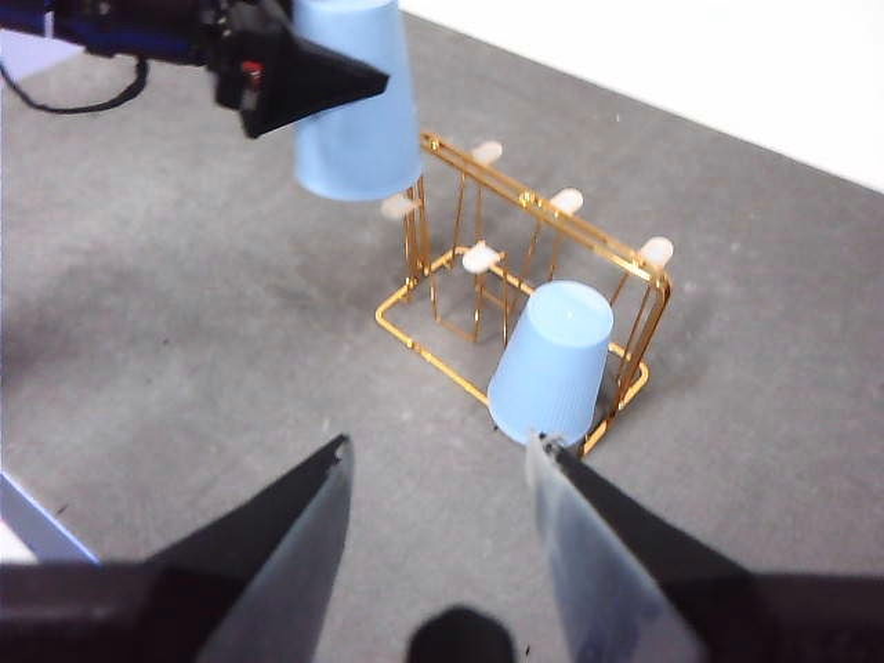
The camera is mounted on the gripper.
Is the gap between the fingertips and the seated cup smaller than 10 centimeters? No
